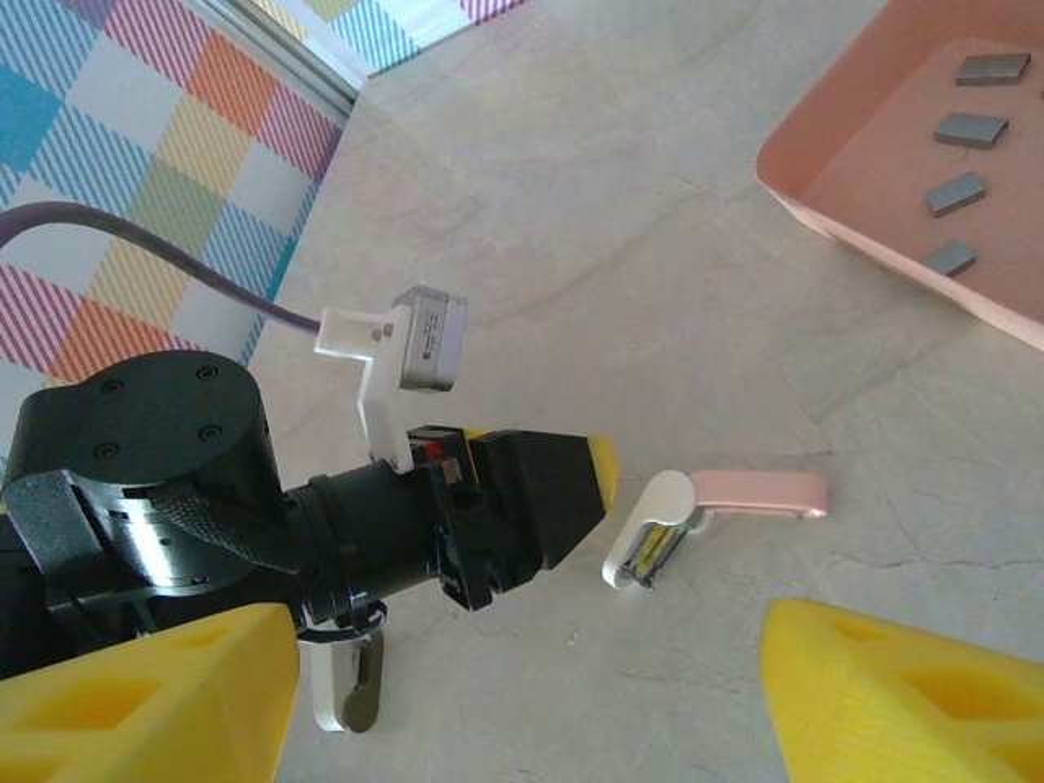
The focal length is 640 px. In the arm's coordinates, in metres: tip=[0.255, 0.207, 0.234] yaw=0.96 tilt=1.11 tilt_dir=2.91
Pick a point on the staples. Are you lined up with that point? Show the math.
Staples: pixel (974, 128)
Where the gripper would land, going straight down: (877, 710)
Error right in the image ≈ 0.108 m
Error up in the image ≈ 0.238 m
Image right, in the arm's axes = (cos(yaw), sin(yaw)) = (cos(0.96), sin(0.96)) = (0.574, 0.819)
Image up, in the arm's axes = (-sin(yaw), cos(yaw)) = (-0.819, 0.574)
Move = error right × image right + error up × image up = 0.108 × (0.574, 0.819) + 0.238 × (-0.819, 0.574) = (-0.133, 0.225) m
Goal = tip + move = (0.255, 0.207) + (-0.133, 0.225) = (0.122, 0.432) m
Length of the move = √((-0.133)² + 0.225²) = 0.261 m
Lined up (within 0.02 m)? 0.261 ≥ 0.02, so no
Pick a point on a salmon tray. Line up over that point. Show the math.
Salmon tray: pixel (832, 196)
Where the gripper would land, going straight down: (877, 710)
Error right in the image ≈ 0.044 m, ignoring height (the point only appears left of the landing spot because of the viewpoint)
Error up in the image ≈ 0.240 m
Image right, in the arm's axes = (cos(yaw), sin(yaw)) = (cos(0.96), sin(0.96)) = (0.574, 0.819)
Image up, in the arm's axes = (-sin(yaw), cos(yaw)) = (-0.819, 0.574)
Move = error right × image right + error up × image up = 0.044 × (0.574, 0.819) + 0.240 × (-0.819, 0.574) = (-0.171, 0.174) m
Goal = tip + move = (0.255, 0.207) + (-0.171, 0.174) = (0.084, 0.381) m
Length of the move = √((-0.171)² + 0.174²) = 0.244 m
Lined up already (within 0.02 m)? 0.244 ≥ 0.02, so no
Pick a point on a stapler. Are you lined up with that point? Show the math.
Stapler: pixel (754, 490)
Where the gripper would land, going straight down: (877, 710)
Error right in the image ≈ -0.028 m
Error up in the image ≈ 0.096 m
Image right, in the arm's axes = (cos(yaw), sin(yaw)) = (cos(0.96), sin(0.96)) = (0.574, 0.819)
Image up, in the arm's axes = (-sin(yaw), cos(yaw)) = (-0.819, 0.574)
Move = error right × image right + error up × image up = -0.028 × (0.574, 0.819) + 0.096 × (-0.819, 0.574) = (-0.095, 0.032) m
Goal = tip + move = (0.255, 0.207) + (-0.095, 0.032) = (0.160, 0.239) m
Length of the move = √((-0.095)² + 0.032²) = 0.100 m
Lined up (within 0.02 m)? 0.100 ≥ 0.02, so no
